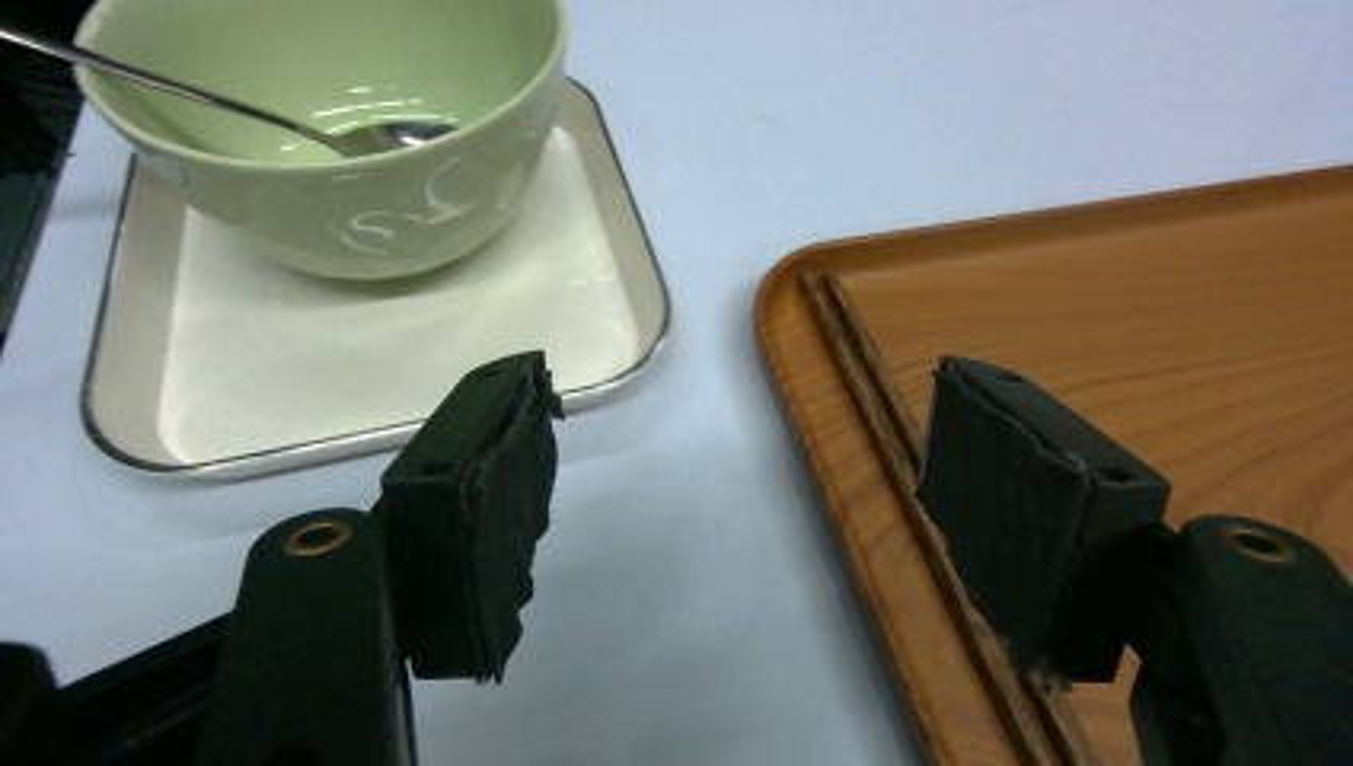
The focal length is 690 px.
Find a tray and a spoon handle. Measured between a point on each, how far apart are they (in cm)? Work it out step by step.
Tray: pixel (269, 371), depth ≈ 19.3 cm
Spoon handle: pixel (71, 55), depth ≈ 16.1 cm
Difference in the image plane ≈ 7.8 cm
Depth difference = 19.3 - 16.1 = 3.2 cm
Distance = √(difference in the image plane² + depth difference²) = √(7.8² + 3.2²) = 8.4 cm
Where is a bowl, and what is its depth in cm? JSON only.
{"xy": [339, 62], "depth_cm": 22.8}
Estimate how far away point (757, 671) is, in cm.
15.8
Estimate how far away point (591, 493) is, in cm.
18.0
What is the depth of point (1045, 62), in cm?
31.7
